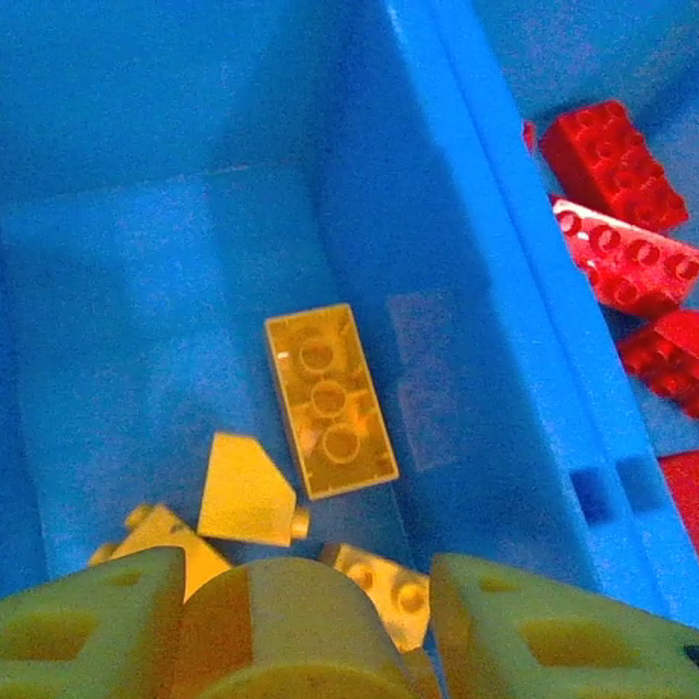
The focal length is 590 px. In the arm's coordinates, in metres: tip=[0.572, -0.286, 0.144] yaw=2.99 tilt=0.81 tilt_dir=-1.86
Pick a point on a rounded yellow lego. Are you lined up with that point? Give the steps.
Rounded yellow lego: pixel (286, 640)
Where the gripper would land if it went straight down: (307, 581)
Gap right in the image ≈ -0.005 m
Gap up in the image ≈ -0.007 m
Image right, in the arm's axes = (cos(yaw), sin(yaw)) = (cos(2.99), sin(2.99)) = (-0.989, 0.151)
Image up, in the arm's axes = (-sin(yaw), cos(yaw)) = (-0.151, -0.989)
Move = gap right · image right + gap up · image up = -0.005 · (-0.989, 0.151) + (-0.007) · (-0.151, -0.989) = (0.006, 0.006) m
Goal = tip + move = (0.572, -0.286) + (0.006, 0.006) = (0.578, -0.280) m
Distance to move = √(0.006² + 0.006²) = 0.008 m
Lined up (within 0.02 m)? 0.008 < 0.02, so yes
